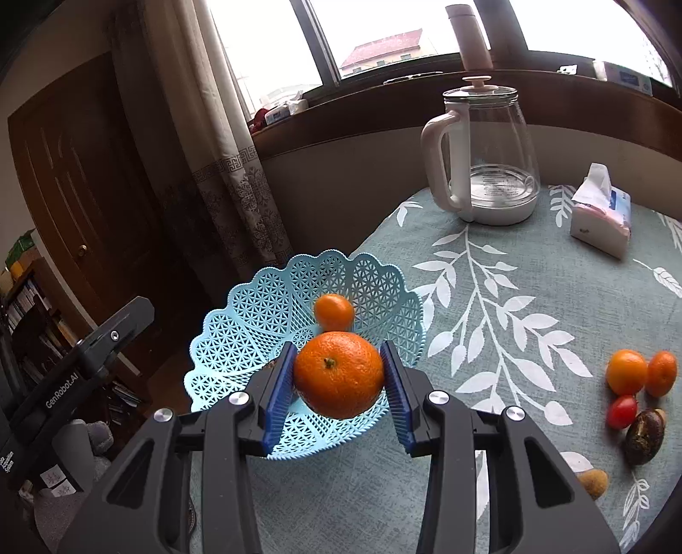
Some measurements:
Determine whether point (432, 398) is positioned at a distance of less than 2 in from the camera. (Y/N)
N.

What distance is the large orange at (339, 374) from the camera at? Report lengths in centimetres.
9.5 cm.

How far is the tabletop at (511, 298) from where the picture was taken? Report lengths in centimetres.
22.1 cm.

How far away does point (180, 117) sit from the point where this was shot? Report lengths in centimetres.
70.3 cm.

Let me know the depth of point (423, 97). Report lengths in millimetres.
438 mm.

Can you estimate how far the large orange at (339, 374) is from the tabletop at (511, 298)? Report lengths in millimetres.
213 mm.

